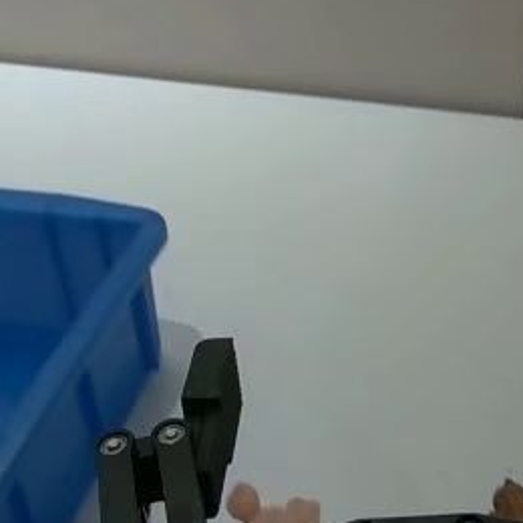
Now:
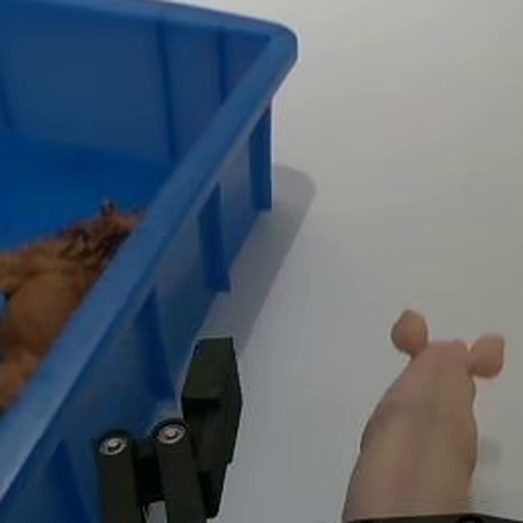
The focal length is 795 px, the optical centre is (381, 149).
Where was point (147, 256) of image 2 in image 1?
[7, 461]
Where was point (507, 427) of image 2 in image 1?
out of view
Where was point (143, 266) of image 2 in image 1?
[2, 471]
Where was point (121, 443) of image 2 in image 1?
on the gripper
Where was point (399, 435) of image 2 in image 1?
out of view
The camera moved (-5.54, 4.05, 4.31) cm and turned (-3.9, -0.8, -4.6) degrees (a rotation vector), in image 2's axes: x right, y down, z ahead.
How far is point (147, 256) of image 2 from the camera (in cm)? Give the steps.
In image 1: (7, 461)
Lens distortion: small
With the camera's turn undone = (7, 461) rotated by (3.9, 0.8, 4.6) degrees = (8, 369)
Disparity in x = 8 - 147 = -139 px
Pixels from centre = 8 - 381 = -373 px
Depth = (focal length × move right - pixels from centre × move ahead) / disparity = (795 × (-5.54) - (-373) × 4.31) / (-139) = (-4404.3 - (-1607.63)) / (-139) = -2796.67 / (-139) = 20.1 cm
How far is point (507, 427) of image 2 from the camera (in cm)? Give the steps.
In image 1: out of view, so can't triangulate
Estimated depth ≈ 24.5 cm
